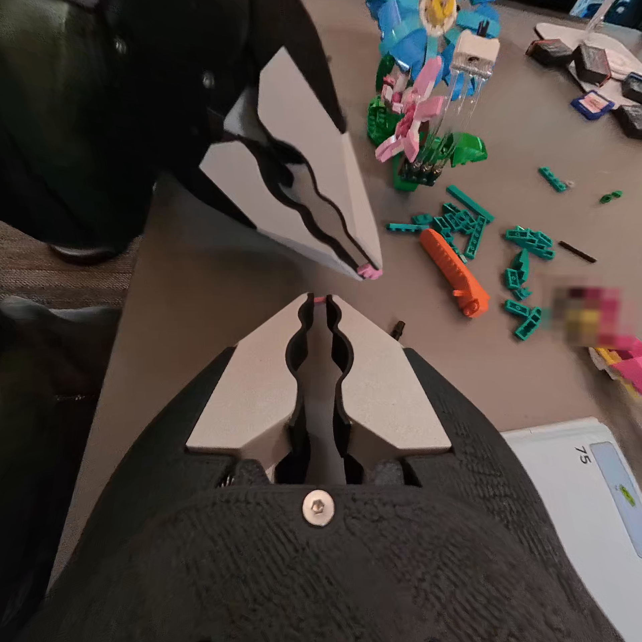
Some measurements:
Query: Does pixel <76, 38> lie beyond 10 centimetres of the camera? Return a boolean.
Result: True
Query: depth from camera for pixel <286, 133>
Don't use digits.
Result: Twelve centimetres.
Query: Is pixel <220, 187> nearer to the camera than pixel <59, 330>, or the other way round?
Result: Pixel <220, 187>.
